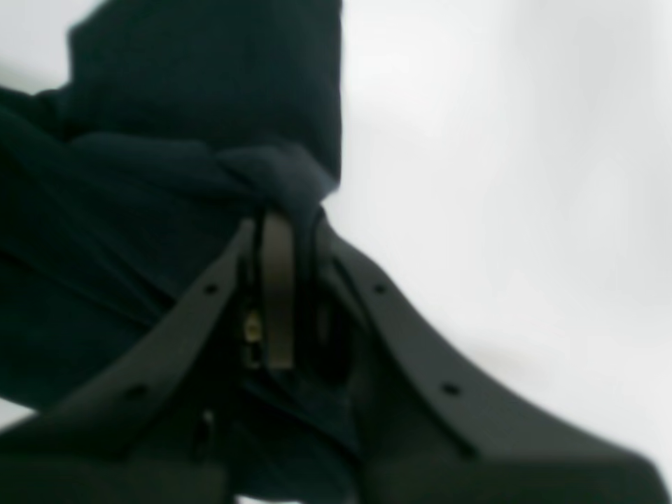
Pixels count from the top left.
Input: What's the z-distance of the spot at pixel (456,411) from the camera? Round it.
Output: 2 in
Input: Compute the norm of the vector from the spot at pixel (456,411) to the spot at pixel (182,315). Round it.
Output: 2 in
Input: Which is closer: the spot at pixel (117,430), the spot at pixel (182,315)?
Output: the spot at pixel (117,430)
Input: i need the depth for the spot at pixel (36,432)
Round it.
Output: 2 in
Input: In this photo, does the spot at pixel (514,405) lie less than 5 in from the point the shot was taken from?
Output: yes
Input: What's the camera's distance to the spot at pixel (94,408)? Round it.
Output: 2 in
Input: Is the gap between the camera and the spot at pixel (383,290) smaller than 5 in?
Output: yes
Input: Using depth, how far is the spot at pixel (94,408) from the spot at pixel (383,290)? Round it.
Output: 2 in
